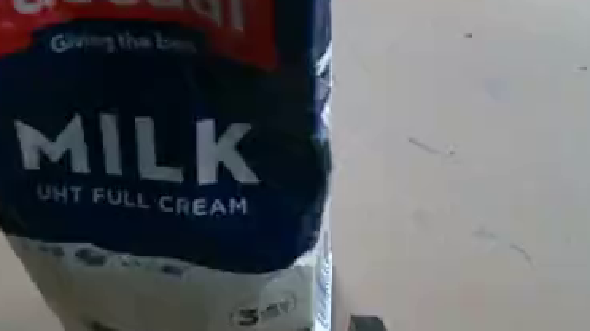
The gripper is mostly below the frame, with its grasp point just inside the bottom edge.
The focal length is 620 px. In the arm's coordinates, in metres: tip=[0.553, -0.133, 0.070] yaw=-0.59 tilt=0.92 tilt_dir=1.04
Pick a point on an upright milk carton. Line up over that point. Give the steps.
Upright milk carton: pixel (159, 86)
Spot straight below the gripper: (173, 321)
Error right in the picture ~ 0.008 m, after correcting for the viewing angle (in raw pixels, the point is left of the landing spot)
Error up in the picture ~ -0.002 m
Picture right, in the arm's axes = (cos(yaw), sin(yaw)) = (cos(-0.59), sin(-0.59)) = (0.831, -0.556)
Picture up, in the arm's axes = (-sin(yaw), cos(yaw)) = (0.556, 0.831)
Move = error right * picture right + error up * picture up = 0.008 * (0.831, -0.556) + (-0.002) * (0.556, 0.831) = (0.006, -0.006) m
Goal = tip + move = (0.553, -0.133) + (0.006, -0.006) = (0.559, -0.139) m
Length of the move = sqrt(0.006**2 + (-0.006)**2) = 0.008 m
Lined up to begin with (within 0.02 m)? 0.008 < 0.02, so yes
